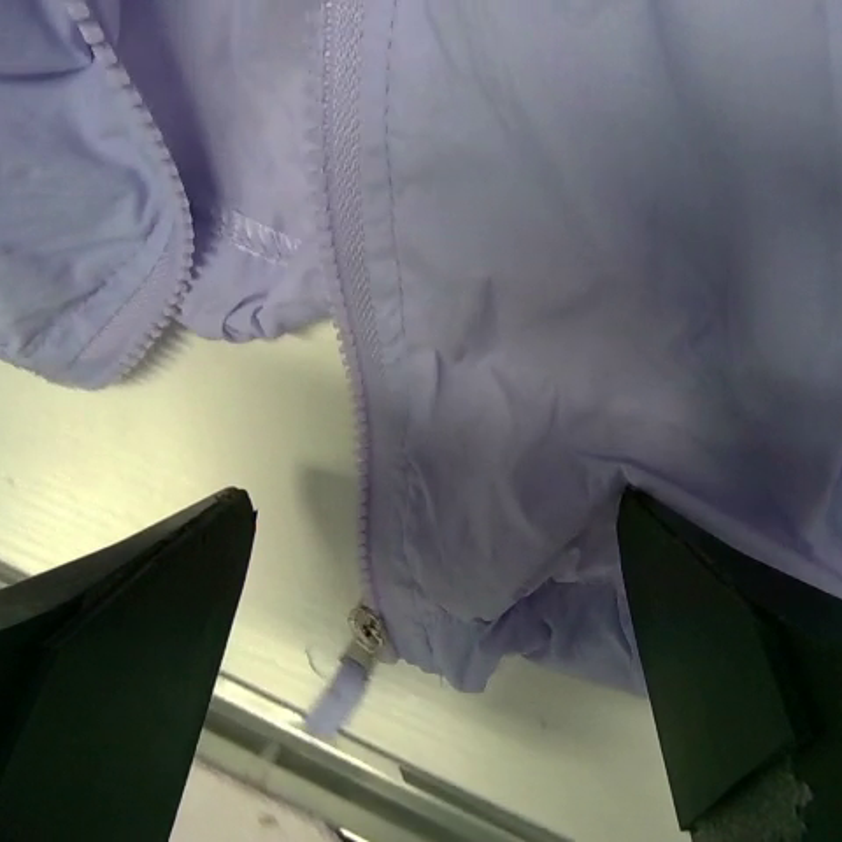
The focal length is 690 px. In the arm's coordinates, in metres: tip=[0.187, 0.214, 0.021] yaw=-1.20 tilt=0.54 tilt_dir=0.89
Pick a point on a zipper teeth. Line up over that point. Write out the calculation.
Zipper teeth: pixel (106, 60)
Spot straight below the gripper: (444, 492)
Error right in the picture ≈ -0.067 m
Error up in the picture ≈ 0.087 m
Picture right, in the arm's axes = (cos(yaw), sin(yaw)) = (cos(-1.20), sin(-1.20)) = (0.362, -0.932)
Picture up, in the arm's axes = (-sin(yaw), cos(yaw)) = (0.932, 0.362)
Move = error right × picture right + error up × picture up = -0.067 × (0.362, -0.932) + 0.087 × (0.932, 0.362) = (0.057, 0.094) m
New position = tip + move = (0.187, 0.214) + (0.057, 0.094) = (0.244, 0.308) m
Length of the move = √(0.057² + 0.094²) = 0.110 m
Already lined up (within 0.02 m)? 0.110 ≥ 0.02, so no
